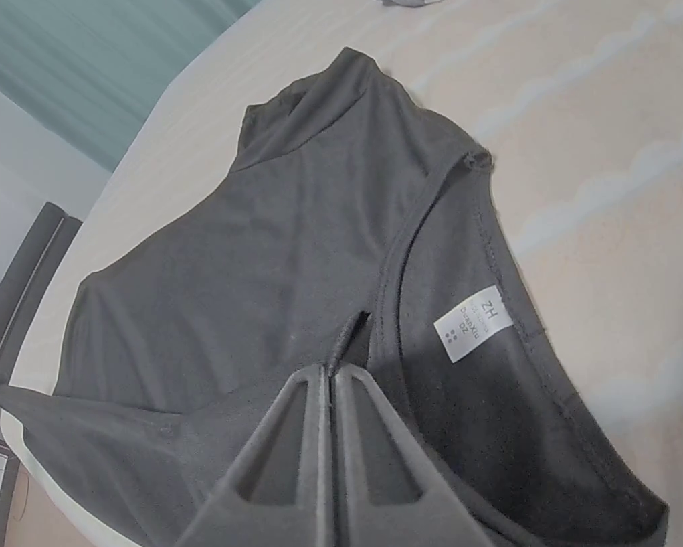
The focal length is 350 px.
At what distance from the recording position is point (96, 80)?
5.302 feet

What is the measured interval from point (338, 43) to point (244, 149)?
18.0cm

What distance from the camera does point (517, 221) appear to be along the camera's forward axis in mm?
148

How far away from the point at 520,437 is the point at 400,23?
13.62 inches

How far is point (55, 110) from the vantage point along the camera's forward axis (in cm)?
178.1

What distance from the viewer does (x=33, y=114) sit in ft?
5.796

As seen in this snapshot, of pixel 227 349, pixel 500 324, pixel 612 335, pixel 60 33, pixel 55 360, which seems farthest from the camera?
pixel 60 33

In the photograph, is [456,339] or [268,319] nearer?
[456,339]

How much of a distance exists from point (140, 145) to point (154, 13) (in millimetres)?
1009

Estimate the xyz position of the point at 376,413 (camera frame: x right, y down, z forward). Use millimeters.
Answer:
(8, 32, 80)

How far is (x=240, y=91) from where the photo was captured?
1.664ft

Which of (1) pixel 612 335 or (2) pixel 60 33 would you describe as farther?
(2) pixel 60 33

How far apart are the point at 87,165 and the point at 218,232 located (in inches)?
107.07

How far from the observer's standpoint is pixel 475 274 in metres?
0.148

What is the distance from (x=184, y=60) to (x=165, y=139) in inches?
49.39

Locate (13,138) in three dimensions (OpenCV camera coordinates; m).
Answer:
(-2.243, -0.785, 1.638)

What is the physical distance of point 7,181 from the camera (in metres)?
1.602

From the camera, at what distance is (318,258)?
207 millimetres

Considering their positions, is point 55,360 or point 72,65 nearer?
point 55,360

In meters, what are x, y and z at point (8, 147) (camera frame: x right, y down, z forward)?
(-2.228, -0.704, 1.606)

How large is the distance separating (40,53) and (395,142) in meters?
2.501

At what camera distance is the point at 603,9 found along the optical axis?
14.6cm

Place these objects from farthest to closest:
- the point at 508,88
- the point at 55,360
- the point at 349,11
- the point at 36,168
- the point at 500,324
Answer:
the point at 36,168, the point at 55,360, the point at 349,11, the point at 508,88, the point at 500,324
